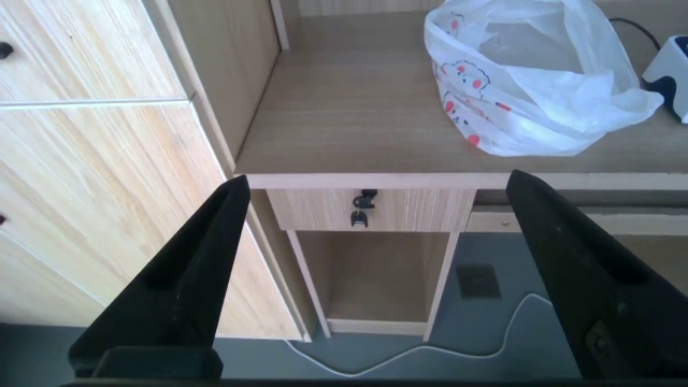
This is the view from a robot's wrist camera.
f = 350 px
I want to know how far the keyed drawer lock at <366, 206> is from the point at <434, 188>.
95 millimeters.
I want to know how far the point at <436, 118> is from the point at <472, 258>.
736 millimeters.
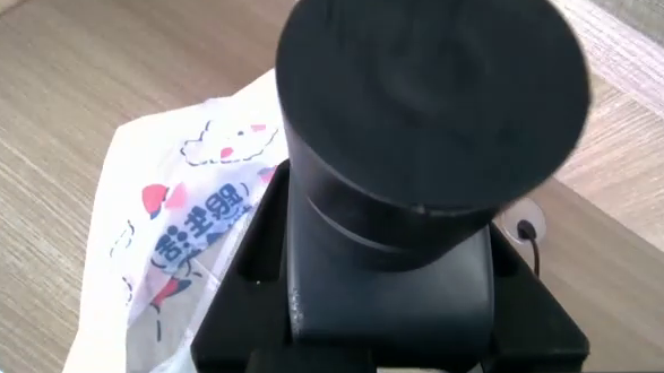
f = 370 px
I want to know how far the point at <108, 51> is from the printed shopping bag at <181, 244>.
231 millimeters.
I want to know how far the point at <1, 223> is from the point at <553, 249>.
560 millimeters.
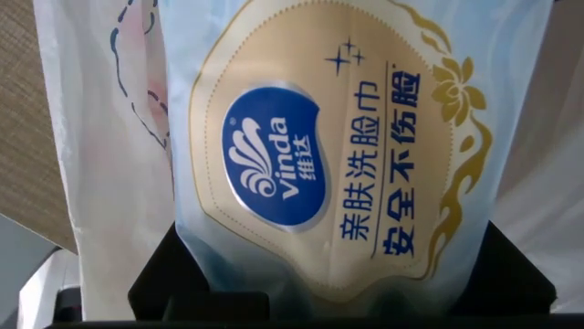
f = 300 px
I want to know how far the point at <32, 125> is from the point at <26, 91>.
18 millimeters.
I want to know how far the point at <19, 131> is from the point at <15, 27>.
53 millimeters.
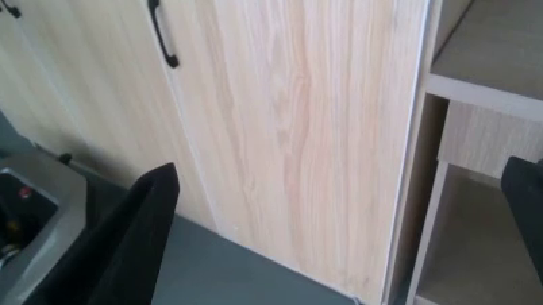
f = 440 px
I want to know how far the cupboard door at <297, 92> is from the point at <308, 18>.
118 millimeters.
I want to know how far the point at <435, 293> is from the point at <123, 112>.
759 millimeters.
